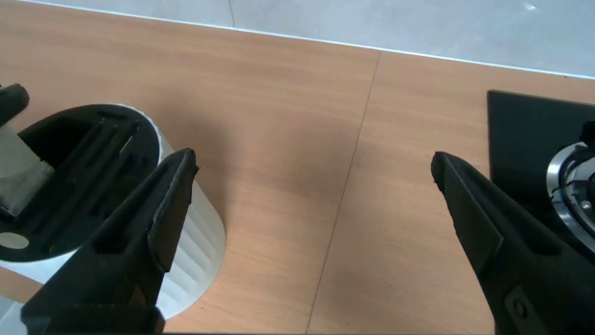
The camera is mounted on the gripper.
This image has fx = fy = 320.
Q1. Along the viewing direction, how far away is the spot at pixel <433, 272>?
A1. approximately 14.8 inches

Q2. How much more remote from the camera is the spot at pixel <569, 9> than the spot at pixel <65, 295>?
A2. approximately 16.6 inches

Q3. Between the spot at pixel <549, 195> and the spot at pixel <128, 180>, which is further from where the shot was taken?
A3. the spot at pixel <549, 195>

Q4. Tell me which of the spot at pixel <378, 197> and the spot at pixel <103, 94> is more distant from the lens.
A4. the spot at pixel <103, 94>

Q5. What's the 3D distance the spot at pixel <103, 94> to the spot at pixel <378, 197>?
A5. approximately 21.5 inches

